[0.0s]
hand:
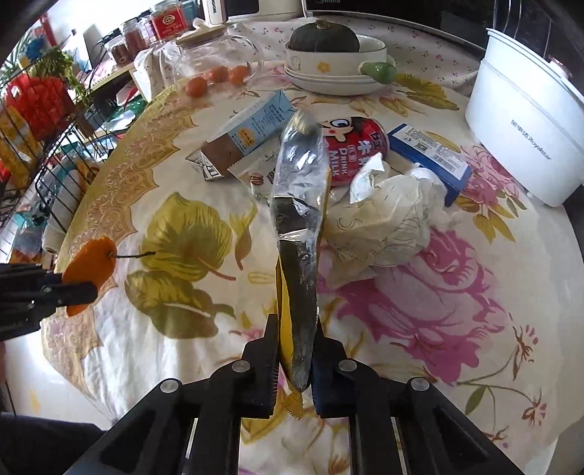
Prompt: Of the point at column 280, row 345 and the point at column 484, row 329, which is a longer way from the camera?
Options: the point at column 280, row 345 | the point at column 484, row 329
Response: the point at column 484, row 329

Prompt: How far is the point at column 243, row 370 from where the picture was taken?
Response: 3 in

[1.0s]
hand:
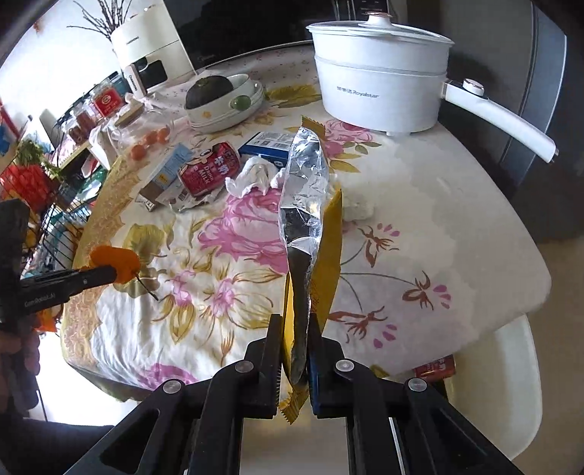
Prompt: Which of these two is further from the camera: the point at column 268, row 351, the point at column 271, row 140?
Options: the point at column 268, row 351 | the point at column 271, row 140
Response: the point at column 271, row 140

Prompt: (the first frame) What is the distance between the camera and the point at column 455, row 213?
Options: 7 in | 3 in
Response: 7 in

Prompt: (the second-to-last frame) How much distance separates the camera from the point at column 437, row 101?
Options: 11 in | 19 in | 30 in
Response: 11 in

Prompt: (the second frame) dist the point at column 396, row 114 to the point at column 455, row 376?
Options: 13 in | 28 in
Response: 13 in

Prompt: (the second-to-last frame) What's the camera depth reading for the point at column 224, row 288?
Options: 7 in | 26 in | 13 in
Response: 7 in

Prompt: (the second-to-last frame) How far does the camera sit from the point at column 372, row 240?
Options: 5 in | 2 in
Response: 5 in

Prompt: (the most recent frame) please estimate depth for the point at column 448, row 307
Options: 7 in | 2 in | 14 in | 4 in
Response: 7 in

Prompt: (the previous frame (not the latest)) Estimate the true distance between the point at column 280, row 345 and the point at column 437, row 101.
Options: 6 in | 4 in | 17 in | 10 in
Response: 17 in

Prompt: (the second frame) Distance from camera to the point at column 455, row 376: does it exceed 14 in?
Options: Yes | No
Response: No

